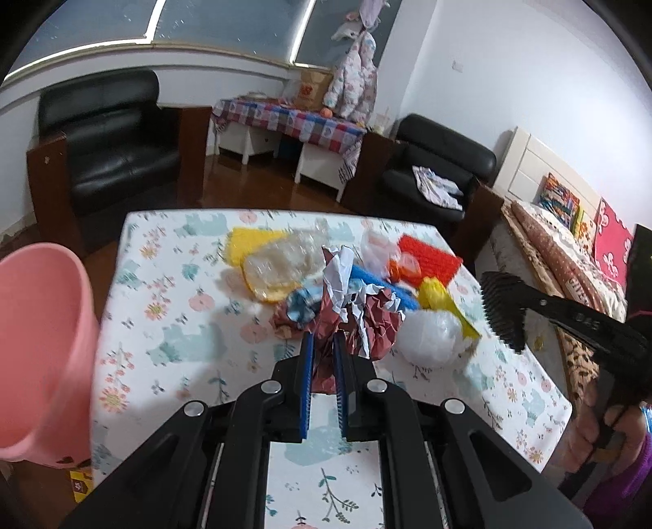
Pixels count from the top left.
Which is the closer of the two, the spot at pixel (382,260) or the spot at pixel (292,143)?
the spot at pixel (382,260)
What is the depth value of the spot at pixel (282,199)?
1.51 m
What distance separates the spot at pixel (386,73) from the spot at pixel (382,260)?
2.06 m
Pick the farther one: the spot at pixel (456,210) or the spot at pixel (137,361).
the spot at pixel (456,210)
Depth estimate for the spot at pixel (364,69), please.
1.39 m
